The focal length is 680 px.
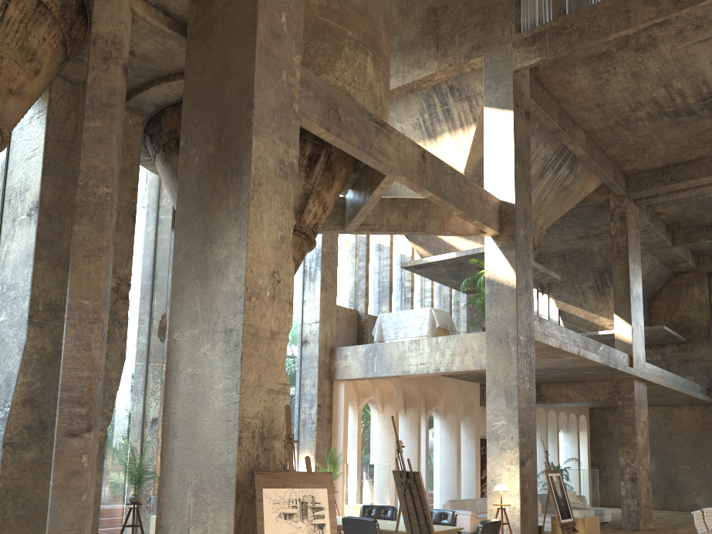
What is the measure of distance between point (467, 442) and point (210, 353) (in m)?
14.1

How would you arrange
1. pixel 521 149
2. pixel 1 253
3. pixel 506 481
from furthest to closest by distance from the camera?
pixel 521 149, pixel 506 481, pixel 1 253

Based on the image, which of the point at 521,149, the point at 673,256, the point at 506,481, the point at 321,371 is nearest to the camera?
the point at 506,481

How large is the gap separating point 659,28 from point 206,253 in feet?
33.3

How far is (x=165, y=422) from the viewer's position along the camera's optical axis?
20.7ft

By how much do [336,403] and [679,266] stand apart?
1643cm

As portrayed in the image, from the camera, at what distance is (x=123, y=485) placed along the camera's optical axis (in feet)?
124

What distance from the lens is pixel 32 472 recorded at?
798 cm

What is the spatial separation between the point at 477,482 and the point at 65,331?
14.5 meters

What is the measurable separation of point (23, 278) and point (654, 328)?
20.5 m

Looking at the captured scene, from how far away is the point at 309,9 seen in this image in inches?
368

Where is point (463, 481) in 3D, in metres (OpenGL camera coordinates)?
(3.05, -6.02, -18.56)

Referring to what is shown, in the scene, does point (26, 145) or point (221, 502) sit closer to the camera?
point (221, 502)

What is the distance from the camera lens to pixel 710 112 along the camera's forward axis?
15.6m

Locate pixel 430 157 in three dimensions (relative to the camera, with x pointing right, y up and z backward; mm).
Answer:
(1140, 1660, -10751)

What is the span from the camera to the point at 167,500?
6061mm

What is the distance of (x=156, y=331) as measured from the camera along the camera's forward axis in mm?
11774

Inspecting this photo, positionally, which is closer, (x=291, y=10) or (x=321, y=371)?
(x=291, y=10)

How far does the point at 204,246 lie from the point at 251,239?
23.7 inches

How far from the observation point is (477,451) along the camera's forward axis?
1862 centimetres

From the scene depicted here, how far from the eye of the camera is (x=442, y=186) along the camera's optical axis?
10931mm

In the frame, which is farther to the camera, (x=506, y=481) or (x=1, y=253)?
(x=506, y=481)

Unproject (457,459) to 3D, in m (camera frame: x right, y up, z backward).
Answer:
(2.74, -5.15, -17.75)
